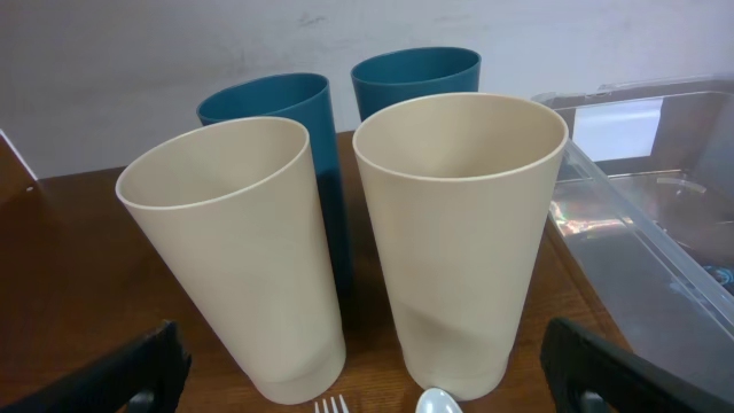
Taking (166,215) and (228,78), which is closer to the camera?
(166,215)

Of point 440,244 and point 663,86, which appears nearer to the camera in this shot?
point 440,244

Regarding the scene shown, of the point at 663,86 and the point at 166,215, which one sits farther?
the point at 663,86

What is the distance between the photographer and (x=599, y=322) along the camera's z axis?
25.7 centimetres

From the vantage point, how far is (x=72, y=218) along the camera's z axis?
497 millimetres

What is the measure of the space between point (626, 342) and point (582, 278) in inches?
2.34

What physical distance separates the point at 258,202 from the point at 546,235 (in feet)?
0.92

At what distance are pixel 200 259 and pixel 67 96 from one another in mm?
573

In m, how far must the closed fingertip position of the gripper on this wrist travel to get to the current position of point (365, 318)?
0.20

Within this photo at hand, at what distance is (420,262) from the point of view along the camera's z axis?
159 mm

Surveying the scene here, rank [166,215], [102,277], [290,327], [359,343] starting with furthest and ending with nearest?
[102,277] → [359,343] → [290,327] → [166,215]

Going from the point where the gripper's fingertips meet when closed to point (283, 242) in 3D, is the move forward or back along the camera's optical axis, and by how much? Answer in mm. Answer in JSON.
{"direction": "forward", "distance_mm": 70}

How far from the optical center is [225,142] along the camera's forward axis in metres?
0.21

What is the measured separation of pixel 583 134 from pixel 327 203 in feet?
0.91

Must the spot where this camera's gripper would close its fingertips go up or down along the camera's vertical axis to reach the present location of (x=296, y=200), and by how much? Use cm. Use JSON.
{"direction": "up", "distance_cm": 3.7}

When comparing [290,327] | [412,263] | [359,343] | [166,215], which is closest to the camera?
[166,215]

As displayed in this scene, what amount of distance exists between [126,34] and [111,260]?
1.004 feet

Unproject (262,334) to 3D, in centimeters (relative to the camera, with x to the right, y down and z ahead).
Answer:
(-5.4, 6.5, 18.9)

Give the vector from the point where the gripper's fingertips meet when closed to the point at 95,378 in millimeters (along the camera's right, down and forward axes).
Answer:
(-47, -3, -30)

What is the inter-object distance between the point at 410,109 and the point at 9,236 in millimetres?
574

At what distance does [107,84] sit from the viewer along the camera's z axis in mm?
533

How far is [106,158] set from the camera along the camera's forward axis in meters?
0.60

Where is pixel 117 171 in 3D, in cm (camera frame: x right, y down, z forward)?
(-41.3, -5.9, 60.7)

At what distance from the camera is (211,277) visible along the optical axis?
0.16 meters

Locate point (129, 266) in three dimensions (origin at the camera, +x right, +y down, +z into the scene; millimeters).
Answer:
(-253, 63, 390)

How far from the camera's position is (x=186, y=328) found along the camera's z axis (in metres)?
0.31

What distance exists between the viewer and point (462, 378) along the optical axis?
213 mm
